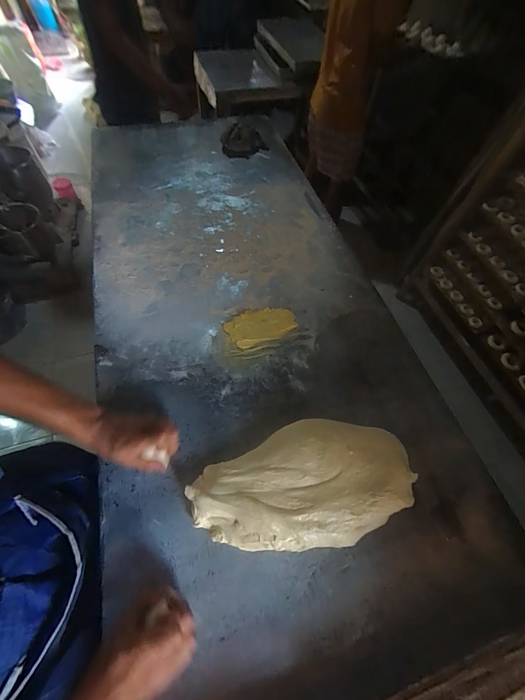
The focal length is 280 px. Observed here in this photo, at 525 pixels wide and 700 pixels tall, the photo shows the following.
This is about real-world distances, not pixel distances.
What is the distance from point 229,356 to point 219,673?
0.44m

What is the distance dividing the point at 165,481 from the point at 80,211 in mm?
2653

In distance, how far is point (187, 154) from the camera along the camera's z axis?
98.7 cm

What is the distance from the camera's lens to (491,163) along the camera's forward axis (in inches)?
47.07

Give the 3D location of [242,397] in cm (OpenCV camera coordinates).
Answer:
(-3.7, 8.7, 51.0)

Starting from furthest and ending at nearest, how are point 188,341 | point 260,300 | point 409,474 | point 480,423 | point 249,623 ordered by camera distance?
point 480,423
point 260,300
point 188,341
point 409,474
point 249,623

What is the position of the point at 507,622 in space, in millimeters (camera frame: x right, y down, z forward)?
(346, 384, 389)

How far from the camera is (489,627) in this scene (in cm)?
38.2

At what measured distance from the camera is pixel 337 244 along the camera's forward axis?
74.0 centimetres

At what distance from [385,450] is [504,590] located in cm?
24.8

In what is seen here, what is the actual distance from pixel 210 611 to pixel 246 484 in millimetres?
161

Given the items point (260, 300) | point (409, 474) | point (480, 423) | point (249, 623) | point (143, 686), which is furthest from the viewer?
point (480, 423)

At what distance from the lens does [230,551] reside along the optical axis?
40.2 centimetres

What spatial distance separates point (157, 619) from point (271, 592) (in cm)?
14.9

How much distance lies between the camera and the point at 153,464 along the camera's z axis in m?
0.44

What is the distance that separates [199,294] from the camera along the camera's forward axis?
631 millimetres

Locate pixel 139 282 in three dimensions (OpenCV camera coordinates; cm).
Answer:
(-28.2, -15.5, 63.2)

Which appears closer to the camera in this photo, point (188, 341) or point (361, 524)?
point (361, 524)

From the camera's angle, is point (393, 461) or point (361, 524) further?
point (393, 461)

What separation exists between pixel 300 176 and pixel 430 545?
1.05 meters

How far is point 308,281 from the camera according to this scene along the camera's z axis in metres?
0.67

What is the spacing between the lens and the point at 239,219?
0.77 metres

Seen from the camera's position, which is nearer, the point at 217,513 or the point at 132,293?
the point at 217,513
